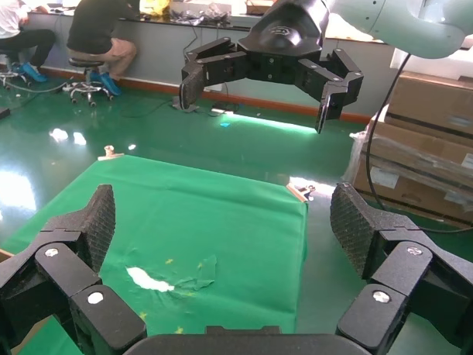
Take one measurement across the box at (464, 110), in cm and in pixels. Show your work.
True span ≈ 29.2 cm
Endpoints: (457, 142), (472, 82)
Span in pixels = √((472 - 457)² + (142 - 82)²) = 62 px
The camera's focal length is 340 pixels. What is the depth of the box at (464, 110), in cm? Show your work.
Depth = focal length · true span / span in pixels = 340 · 29.2 / 62 = 160.1 cm
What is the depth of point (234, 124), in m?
3.022
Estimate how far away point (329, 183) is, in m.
2.285
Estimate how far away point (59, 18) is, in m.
3.656
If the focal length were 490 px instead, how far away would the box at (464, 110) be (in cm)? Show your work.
Depth = focal length · true span / span in pixels = 490 · 29.2 / 62 = 230.8 cm
